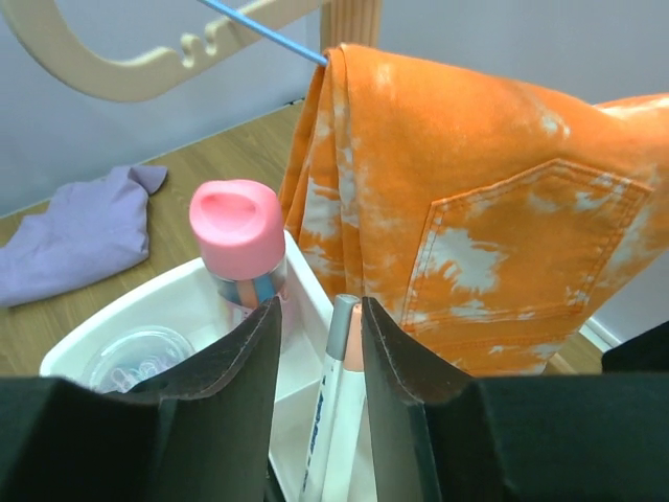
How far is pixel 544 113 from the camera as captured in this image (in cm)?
21.2

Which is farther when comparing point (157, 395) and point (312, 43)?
point (312, 43)

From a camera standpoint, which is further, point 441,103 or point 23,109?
point 23,109

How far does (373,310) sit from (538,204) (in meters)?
0.159

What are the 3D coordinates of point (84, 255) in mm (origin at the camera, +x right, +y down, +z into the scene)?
(-334, 3, 537)

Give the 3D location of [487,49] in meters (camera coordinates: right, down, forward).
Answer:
(0.179, -0.243, 0.485)

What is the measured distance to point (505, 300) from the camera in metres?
0.314

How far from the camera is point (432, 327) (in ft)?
1.086

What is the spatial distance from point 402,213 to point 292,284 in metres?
0.079

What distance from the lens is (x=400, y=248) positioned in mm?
264

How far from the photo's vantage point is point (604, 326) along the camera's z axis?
1.699 feet

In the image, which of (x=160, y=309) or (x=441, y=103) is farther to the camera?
(x=160, y=309)

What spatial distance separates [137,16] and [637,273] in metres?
0.702

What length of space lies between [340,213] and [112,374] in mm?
162

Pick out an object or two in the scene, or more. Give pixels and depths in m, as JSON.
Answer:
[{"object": "pink-capped bottle", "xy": [236, 228], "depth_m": 0.181}]

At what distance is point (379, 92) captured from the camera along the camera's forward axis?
19.8 cm

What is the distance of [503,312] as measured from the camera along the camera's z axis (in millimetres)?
324

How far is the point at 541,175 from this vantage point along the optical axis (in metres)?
0.221
